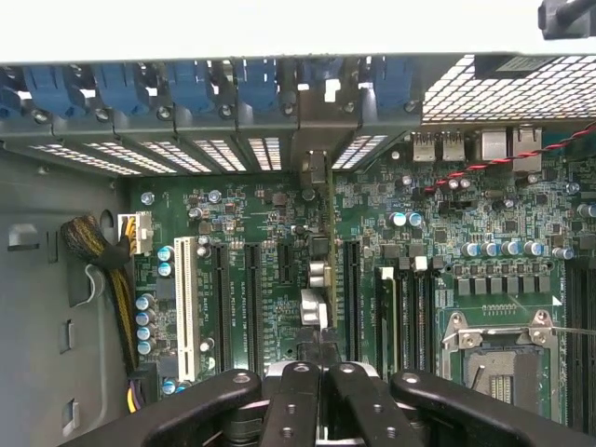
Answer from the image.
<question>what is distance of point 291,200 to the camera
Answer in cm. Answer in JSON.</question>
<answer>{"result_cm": 23.1}</answer>
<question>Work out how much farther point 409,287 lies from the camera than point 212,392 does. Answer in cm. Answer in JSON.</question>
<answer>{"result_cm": 13.5}</answer>
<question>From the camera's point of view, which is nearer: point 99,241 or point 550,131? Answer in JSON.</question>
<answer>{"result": "point 99,241"}</answer>
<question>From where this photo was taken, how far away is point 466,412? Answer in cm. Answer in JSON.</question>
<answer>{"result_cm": 8.7}</answer>
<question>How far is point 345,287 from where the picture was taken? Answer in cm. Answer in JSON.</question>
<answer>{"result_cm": 23.0}</answer>
